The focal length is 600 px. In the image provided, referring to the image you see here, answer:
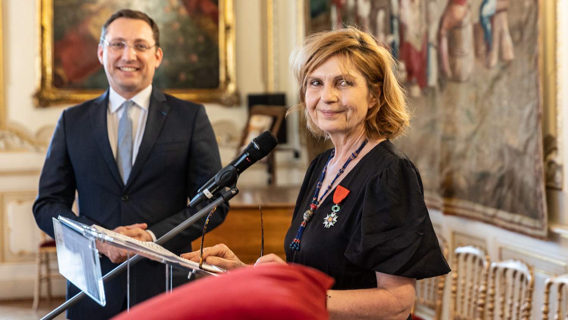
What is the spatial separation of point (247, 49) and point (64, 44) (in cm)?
206

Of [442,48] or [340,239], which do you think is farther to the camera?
[442,48]

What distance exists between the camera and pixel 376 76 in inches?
67.9

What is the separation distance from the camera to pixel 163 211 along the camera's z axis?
2.36 meters

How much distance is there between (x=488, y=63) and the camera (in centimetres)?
345

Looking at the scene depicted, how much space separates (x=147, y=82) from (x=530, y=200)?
6.61ft

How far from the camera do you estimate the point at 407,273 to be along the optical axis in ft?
4.77

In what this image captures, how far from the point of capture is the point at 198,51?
696 cm

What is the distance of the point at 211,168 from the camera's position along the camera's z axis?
2402 mm

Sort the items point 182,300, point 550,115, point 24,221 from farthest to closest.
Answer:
point 24,221
point 550,115
point 182,300

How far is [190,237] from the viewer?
2.30 m

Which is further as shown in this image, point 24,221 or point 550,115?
point 24,221

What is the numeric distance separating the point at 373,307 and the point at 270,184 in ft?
15.2

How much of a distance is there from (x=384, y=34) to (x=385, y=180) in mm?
3556

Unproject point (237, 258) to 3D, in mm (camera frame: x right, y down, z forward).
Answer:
(-130, 277, 1689)

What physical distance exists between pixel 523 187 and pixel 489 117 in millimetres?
505

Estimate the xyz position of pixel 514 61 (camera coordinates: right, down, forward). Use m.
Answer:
(1.21, -0.52, 3.17)

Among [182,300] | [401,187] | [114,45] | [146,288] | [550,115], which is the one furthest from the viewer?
[550,115]

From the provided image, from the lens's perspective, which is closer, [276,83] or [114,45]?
[114,45]

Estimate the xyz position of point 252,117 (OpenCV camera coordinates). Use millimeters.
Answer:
(-323, -435, 6156)

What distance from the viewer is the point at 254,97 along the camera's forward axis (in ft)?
21.7

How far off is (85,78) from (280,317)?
260 inches

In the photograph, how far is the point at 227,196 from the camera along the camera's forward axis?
62.4 inches
